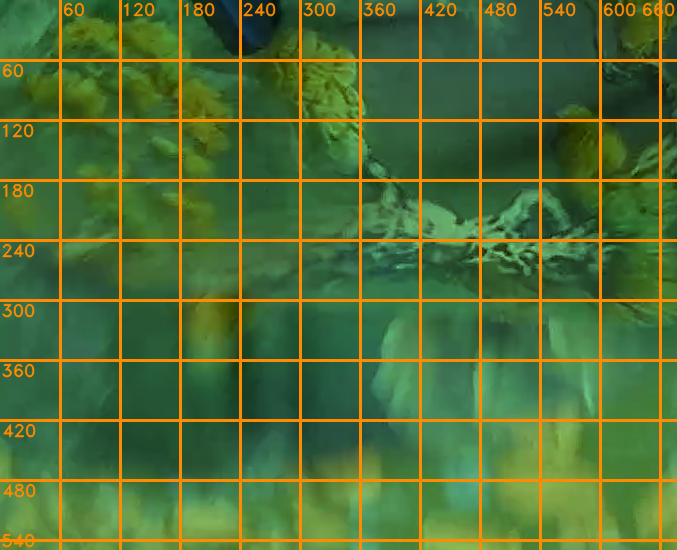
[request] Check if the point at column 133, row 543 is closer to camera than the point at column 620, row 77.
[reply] no
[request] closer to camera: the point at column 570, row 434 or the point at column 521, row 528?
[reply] the point at column 570, row 434
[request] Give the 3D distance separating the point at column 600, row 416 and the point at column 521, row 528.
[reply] about 9.2cm
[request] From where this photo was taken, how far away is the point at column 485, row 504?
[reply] about 23.1cm
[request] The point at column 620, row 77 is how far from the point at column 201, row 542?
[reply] about 37.4cm
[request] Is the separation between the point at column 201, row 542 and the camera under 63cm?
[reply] yes
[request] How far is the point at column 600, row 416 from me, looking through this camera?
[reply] about 17.6cm
